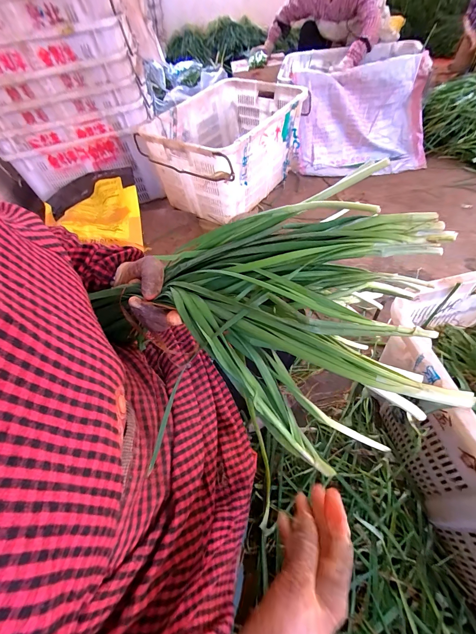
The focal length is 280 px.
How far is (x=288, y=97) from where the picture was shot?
4.540ft

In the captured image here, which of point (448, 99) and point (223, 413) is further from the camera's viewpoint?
point (448, 99)

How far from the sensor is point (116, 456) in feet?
0.71

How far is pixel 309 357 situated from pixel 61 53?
1465mm

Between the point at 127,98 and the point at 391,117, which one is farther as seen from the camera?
the point at 391,117

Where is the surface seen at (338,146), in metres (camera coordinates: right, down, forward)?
(0.545, -0.923, 1.516)

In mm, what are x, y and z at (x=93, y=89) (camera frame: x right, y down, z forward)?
(-583, -918, 1131)

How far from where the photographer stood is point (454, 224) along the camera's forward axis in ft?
3.98

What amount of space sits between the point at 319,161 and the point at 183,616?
1.78 meters

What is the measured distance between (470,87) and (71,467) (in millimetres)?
2289

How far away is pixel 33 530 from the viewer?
0.488 ft

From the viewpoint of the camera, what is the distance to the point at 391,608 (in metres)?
0.48

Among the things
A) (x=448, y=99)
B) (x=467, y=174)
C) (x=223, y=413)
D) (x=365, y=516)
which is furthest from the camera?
(x=448, y=99)

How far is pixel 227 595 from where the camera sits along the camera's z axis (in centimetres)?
37.6

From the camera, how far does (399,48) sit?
4.858ft

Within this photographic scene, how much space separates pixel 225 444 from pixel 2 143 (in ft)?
5.14

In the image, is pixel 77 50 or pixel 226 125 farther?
pixel 226 125

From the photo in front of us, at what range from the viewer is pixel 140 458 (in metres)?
0.28

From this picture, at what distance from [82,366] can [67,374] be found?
15 millimetres

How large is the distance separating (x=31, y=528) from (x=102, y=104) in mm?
1507

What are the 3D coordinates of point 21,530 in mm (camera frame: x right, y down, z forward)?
(-111, 109, 143)

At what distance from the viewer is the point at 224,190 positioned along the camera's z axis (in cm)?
113.2

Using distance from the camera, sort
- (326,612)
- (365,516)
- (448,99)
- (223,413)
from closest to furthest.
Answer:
(326,612), (223,413), (365,516), (448,99)
